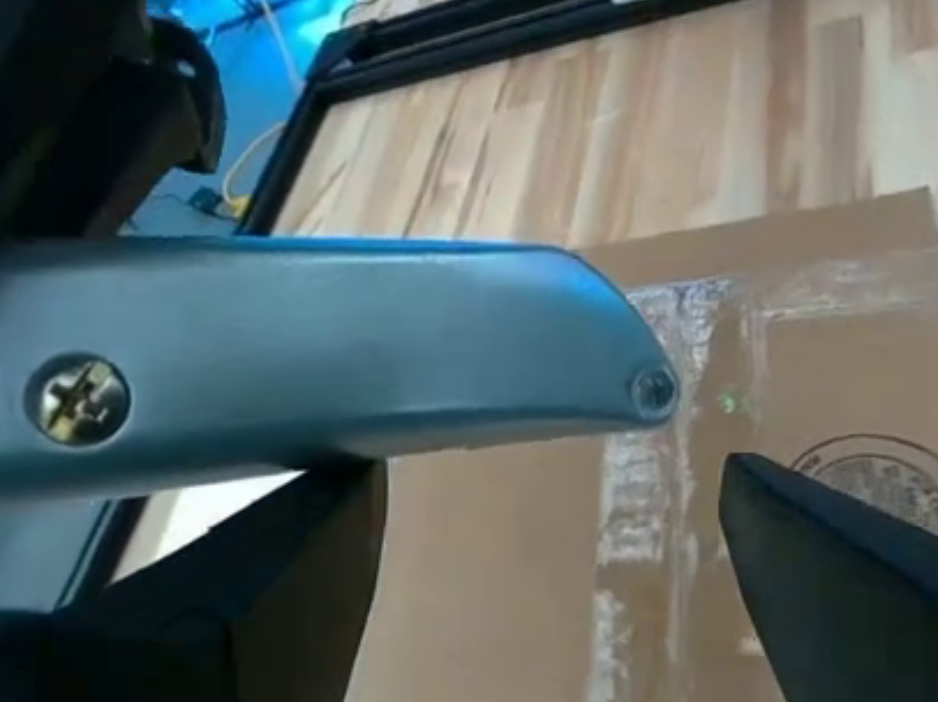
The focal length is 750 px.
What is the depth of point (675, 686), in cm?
20.2
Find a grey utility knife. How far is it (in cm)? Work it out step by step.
Pixel: (146, 363)
Edge pixels: (210, 244), (242, 477)
Size in pixels = √((242 − 210)² + (477 − 244)²) = 235 px
True size ≈ 2.8 cm
Distance = focal length × true size / size in pixels = 750 × 2.8 / 235 = 8.9 cm
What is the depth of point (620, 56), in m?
0.52
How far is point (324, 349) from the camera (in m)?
0.09
